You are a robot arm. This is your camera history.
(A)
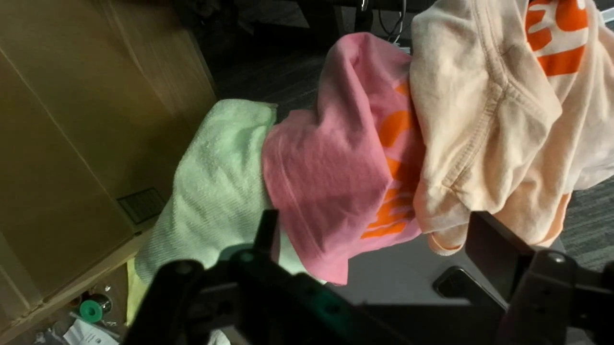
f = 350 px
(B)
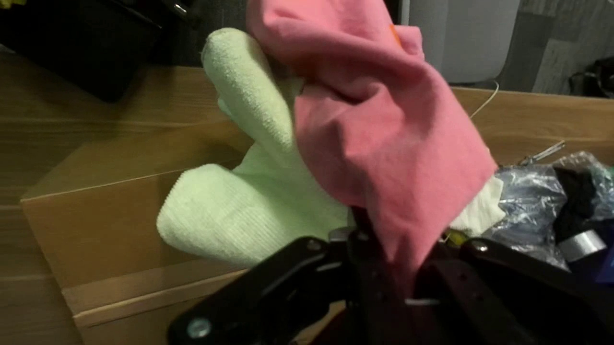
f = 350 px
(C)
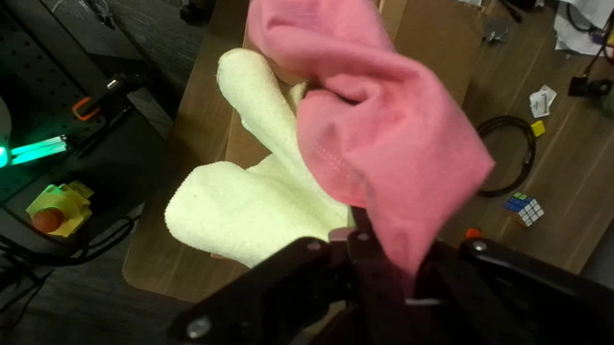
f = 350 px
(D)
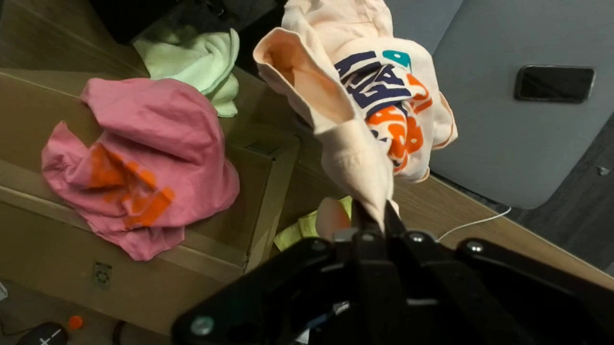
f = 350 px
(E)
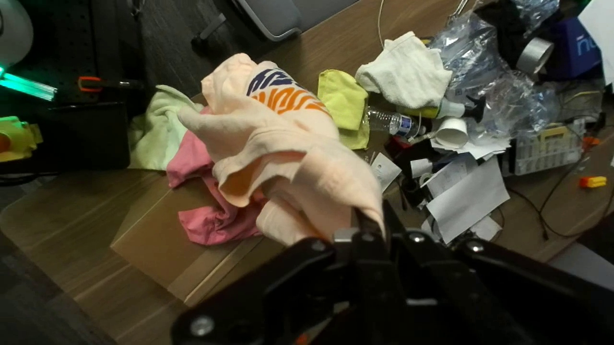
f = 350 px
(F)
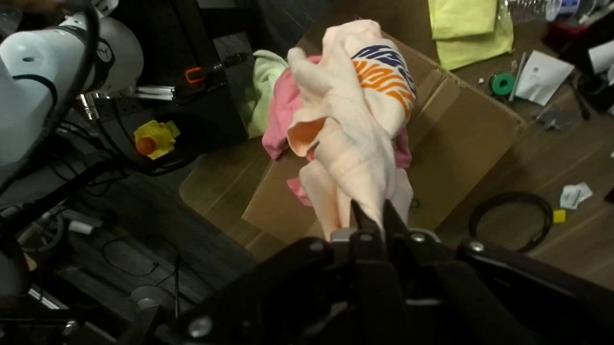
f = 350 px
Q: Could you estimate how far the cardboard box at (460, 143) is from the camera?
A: About 25.1 inches.
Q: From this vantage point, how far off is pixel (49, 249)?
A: About 81.0 inches.
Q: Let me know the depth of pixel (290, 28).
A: About 59.2 inches.
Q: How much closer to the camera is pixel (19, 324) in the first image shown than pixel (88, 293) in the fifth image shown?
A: 18.4 inches.
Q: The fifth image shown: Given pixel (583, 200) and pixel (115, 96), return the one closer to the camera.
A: Pixel (115, 96).
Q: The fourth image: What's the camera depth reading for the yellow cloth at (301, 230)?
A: About 30.9 inches.
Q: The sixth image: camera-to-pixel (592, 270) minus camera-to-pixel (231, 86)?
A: About 7.5 inches.
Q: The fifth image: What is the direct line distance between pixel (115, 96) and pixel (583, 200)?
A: About 63.8 inches.
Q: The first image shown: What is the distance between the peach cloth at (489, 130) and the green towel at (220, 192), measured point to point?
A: About 7.4 inches.
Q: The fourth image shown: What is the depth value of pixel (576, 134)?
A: About 32.3 inches.
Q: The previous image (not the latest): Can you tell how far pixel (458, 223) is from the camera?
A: About 47.7 inches.
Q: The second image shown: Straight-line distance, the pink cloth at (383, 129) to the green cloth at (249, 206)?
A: About 2.8 inches.
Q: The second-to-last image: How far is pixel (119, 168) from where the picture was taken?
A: About 30.7 inches.
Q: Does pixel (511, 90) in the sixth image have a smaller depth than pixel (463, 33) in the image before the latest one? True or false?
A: True.
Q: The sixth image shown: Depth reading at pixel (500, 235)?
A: About 40.0 inches.
